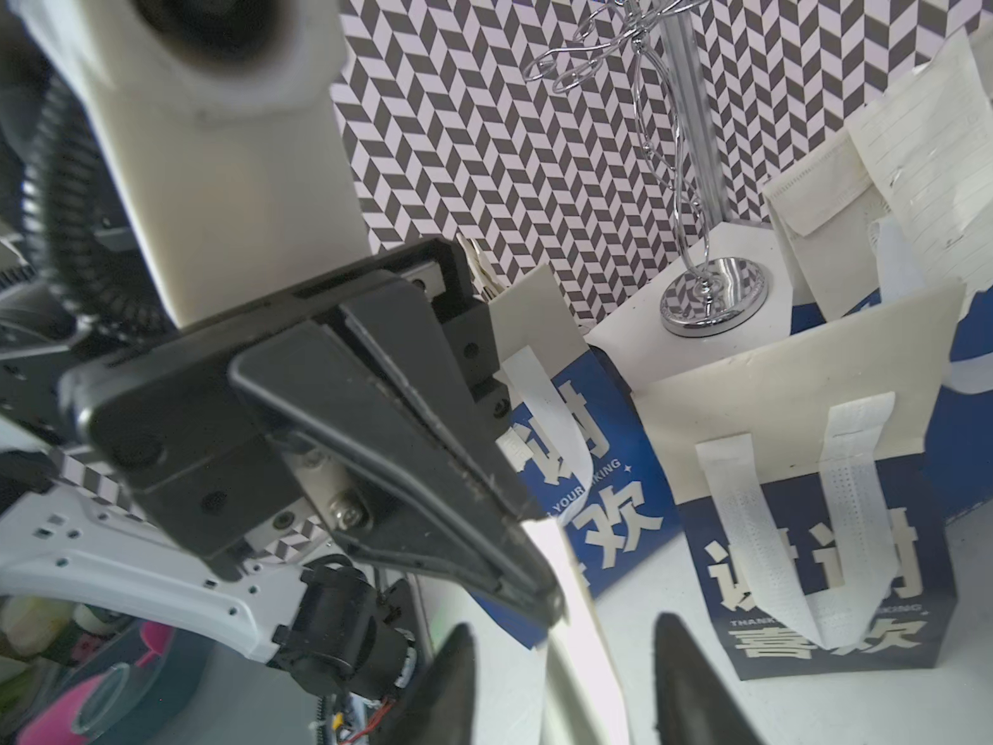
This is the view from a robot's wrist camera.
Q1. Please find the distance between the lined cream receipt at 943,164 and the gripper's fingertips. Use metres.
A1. The lined cream receipt at 943,164 is 0.316 m away.

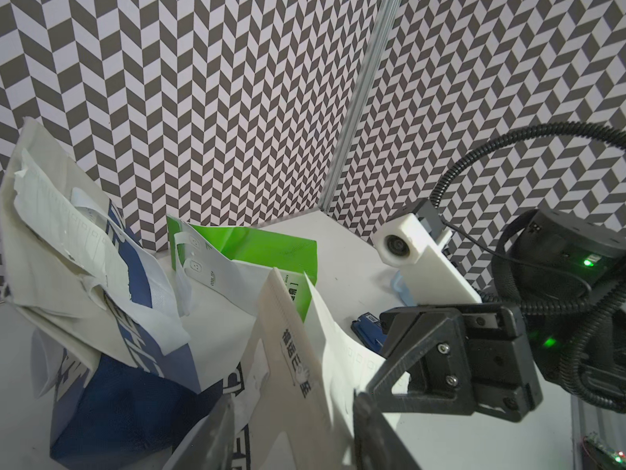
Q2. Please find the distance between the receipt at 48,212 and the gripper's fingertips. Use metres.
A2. The receipt at 48,212 is 0.180 m away.

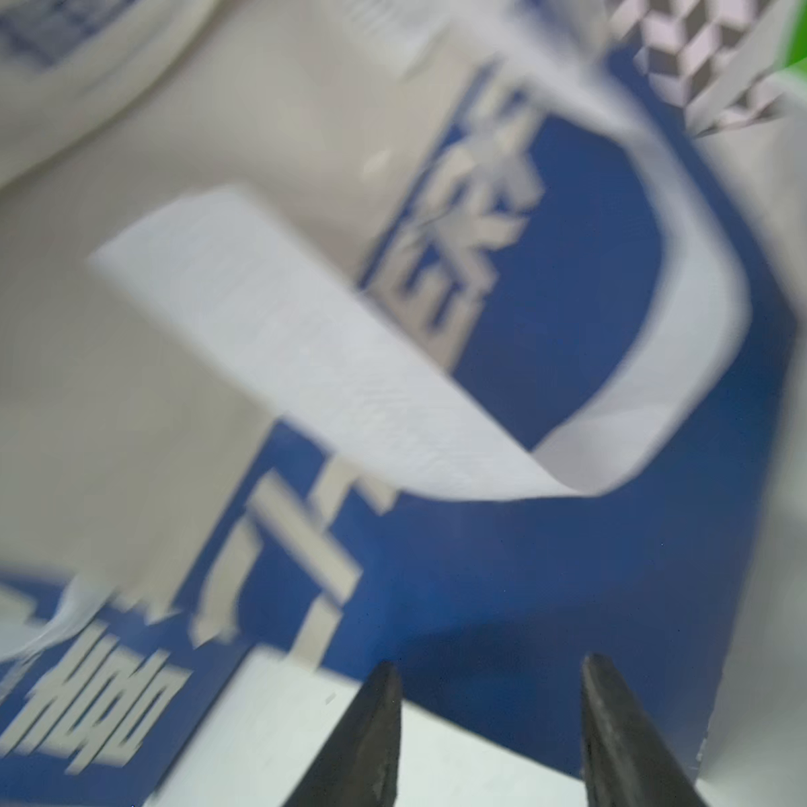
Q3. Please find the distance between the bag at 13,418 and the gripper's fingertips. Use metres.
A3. The bag at 13,418 is 0.094 m away.

